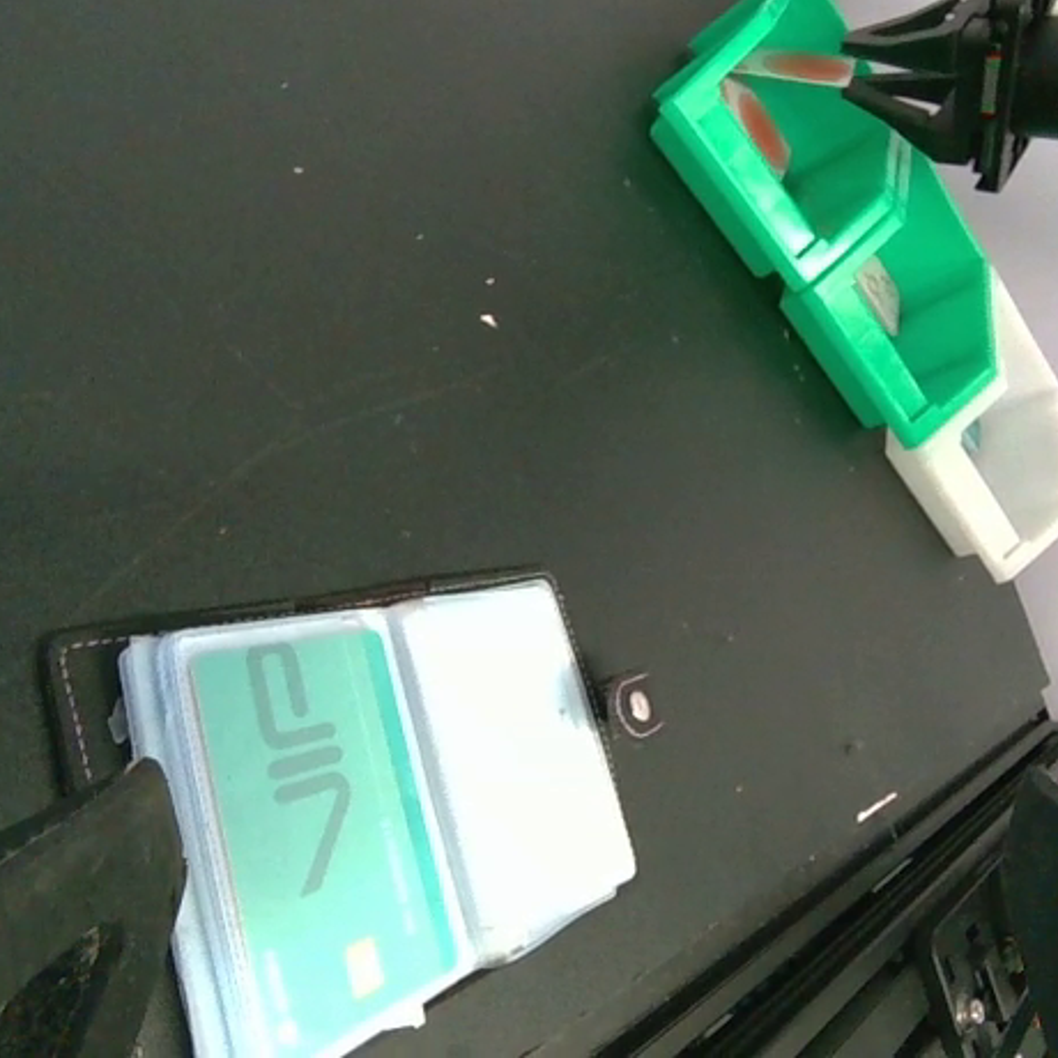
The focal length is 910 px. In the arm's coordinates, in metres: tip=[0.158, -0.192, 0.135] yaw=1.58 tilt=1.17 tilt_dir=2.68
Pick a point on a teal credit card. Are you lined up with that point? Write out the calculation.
Teal credit card: at (334, 863)
Where the gripper would land if lowered straight down: (105, 906)
Error right in the picture ≈ 0.042 m
Error up in the picture ≈ 0.012 m
Picture right, in the arm's axes = (cos(yaw), sin(yaw)) = (cos(1.58), sin(1.58)) = (-0.009, 1.000)
Picture up, in the arm's axes = (-sin(yaw), cos(yaw)) = (-1.000, -0.009)
Move = error right × picture right + error up × picture up = 0.042 × (-0.009, 1.000) + 0.012 × (-1.000, -0.009) = (-0.012, 0.042) m
New position = tip + move = (0.158, -0.192) + (-0.012, 0.042) = (0.146, -0.150) m
Distance to move = √((-0.012)² + 0.042²) = 0.044 m
Lined up (within 0.02 m)? 0.044 ≥ 0.02, so no
